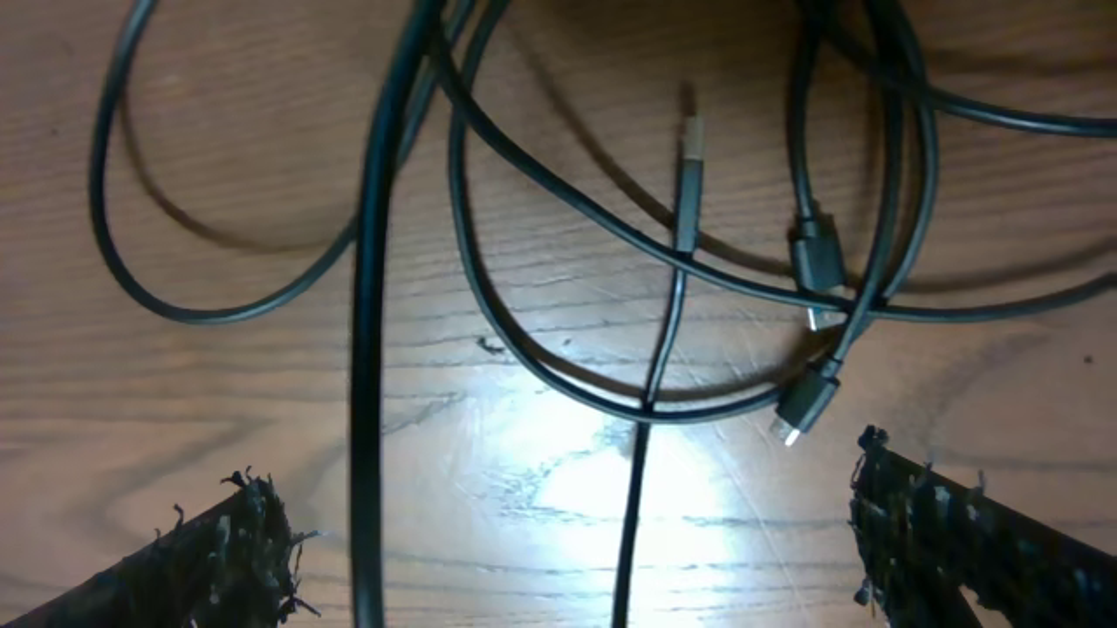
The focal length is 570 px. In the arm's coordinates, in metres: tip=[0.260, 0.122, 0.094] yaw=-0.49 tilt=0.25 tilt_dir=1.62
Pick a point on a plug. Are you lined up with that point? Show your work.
Plug: at (805, 400)
Spot straight below the gripper: (594, 346)
Gap right in the picture ≈ 0.069 m
Gap up in the picture ≈ -0.012 m
Picture right, in the arm's axes = (cos(yaw), sin(yaw)) = (cos(-0.49), sin(-0.49)) = (0.882, -0.471)
Picture up, in the arm's axes = (-sin(yaw), cos(yaw)) = (0.471, 0.882)
Move = gap right · picture right + gap up · picture up = 0.069 · (0.882, -0.471) + (-0.012) · (0.471, 0.882) = (0.055, -0.043) m
Target = tip + move = (0.260, 0.122) + (0.055, -0.043) = (0.315, 0.079) m
Distance to move = √(0.055² + (-0.043)²) = 0.070 m
Lined up (within 0.02 m)? 0.070 ≥ 0.02, so no
